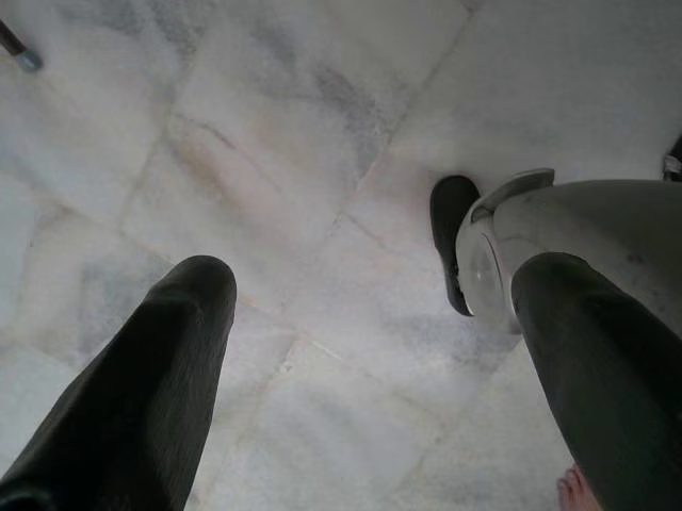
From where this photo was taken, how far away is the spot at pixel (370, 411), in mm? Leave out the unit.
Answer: 642
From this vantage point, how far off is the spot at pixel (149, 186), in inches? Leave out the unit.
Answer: 23.5
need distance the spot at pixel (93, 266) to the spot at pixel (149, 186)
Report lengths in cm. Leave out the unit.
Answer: 15.3
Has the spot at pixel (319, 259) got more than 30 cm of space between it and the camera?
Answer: Yes
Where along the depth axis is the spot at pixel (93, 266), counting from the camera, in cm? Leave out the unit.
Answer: 63.1
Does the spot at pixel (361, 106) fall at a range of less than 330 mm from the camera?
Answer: No
